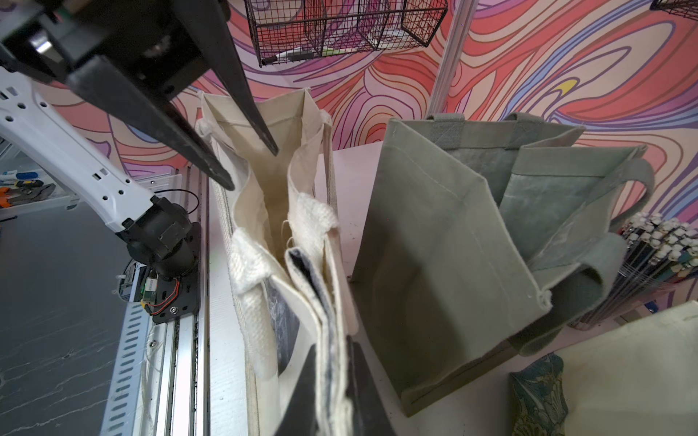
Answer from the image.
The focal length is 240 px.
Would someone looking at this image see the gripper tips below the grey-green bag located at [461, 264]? yes
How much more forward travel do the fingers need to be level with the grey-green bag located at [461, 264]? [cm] about 10.6 cm
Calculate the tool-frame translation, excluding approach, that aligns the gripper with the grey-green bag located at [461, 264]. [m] right by 0.103 m; down by 0.037 m
